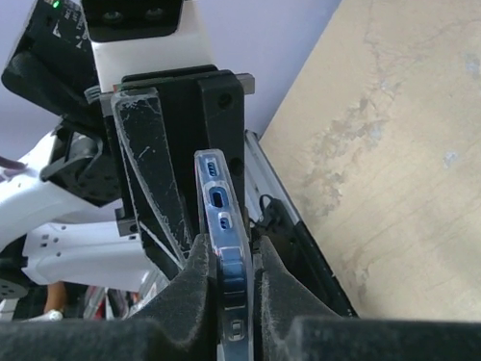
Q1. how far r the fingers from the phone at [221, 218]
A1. about 1.6 cm

